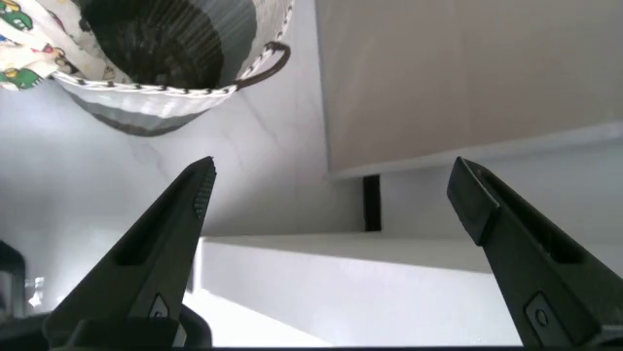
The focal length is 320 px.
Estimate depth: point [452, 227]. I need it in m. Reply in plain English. Seen from the camera, point [452, 227] lies at a depth of 1.102 m.
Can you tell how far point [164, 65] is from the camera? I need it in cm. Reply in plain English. The camera is separated from point [164, 65] by 90.7 cm.
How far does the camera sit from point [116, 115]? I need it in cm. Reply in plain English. The camera is separated from point [116, 115] by 64.1 cm.
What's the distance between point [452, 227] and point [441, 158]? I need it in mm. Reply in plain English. The segment joining point [452, 227] and point [441, 158] has a length of 278 mm.
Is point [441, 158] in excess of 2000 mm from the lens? No
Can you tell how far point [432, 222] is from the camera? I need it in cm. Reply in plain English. Looking through the camera, point [432, 222] is about 116.0 cm away.
